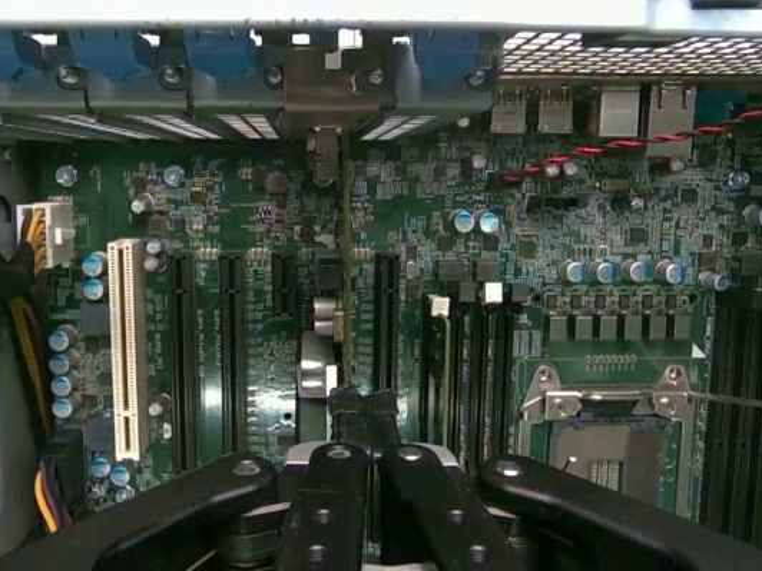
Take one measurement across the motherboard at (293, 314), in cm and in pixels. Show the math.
Real size: about 27.5 cm
Endpoints: (49, 310), (716, 321)
Size in the image = sqrt((716 - 49)^2 + (321 - 310)^2) = 667 px
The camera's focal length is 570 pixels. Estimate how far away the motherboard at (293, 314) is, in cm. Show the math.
Distance from the camera = focal length * real size / size in the image = 570 * 27.5 / 667 = 23.5 cm
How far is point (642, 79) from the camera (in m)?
0.191
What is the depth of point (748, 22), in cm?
7.6
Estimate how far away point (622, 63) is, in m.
0.171
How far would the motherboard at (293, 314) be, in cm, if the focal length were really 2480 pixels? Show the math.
Distance from the camera = focal length * real size / size in the image = 2480 * 27.5 / 667 = 102.2 cm
